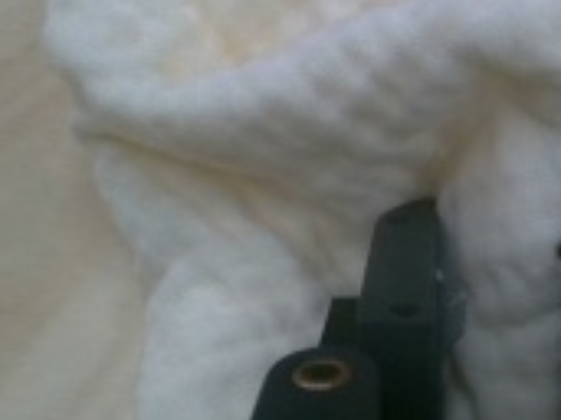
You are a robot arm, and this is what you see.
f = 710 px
Give me the depth of pixel (346, 37).

9.7 cm.

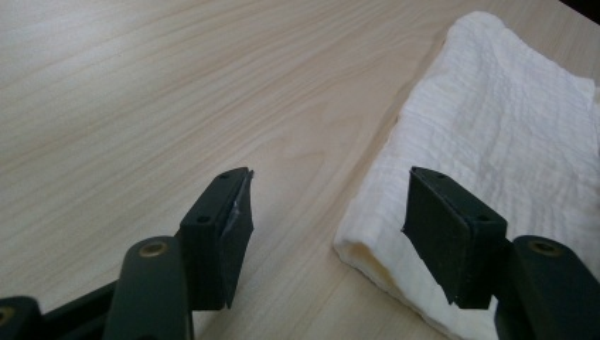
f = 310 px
Give me the depth of pixel (467, 221).

7.1 cm.

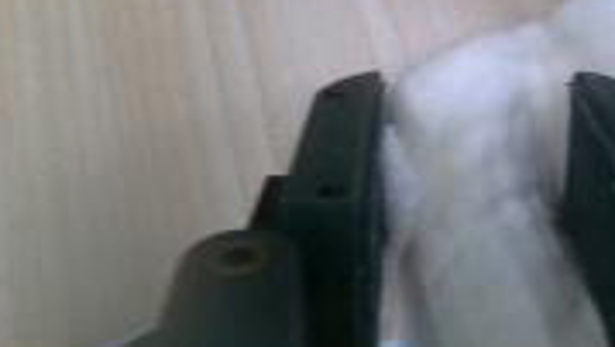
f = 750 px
Give me the depth of pixel (554, 297).

8.7 cm.

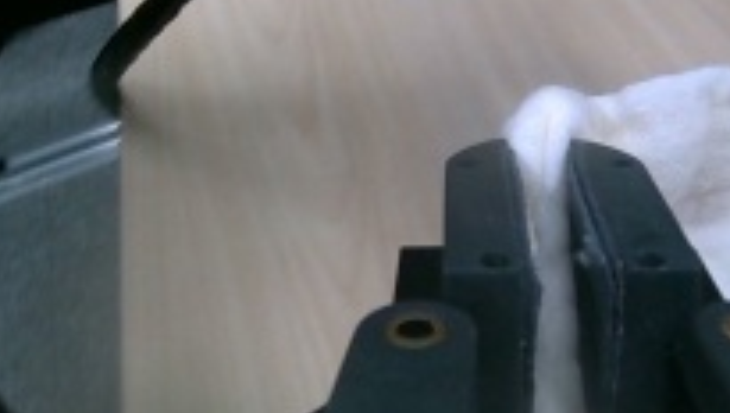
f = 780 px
Give me the depth of pixel (414, 204).

25.0 cm.

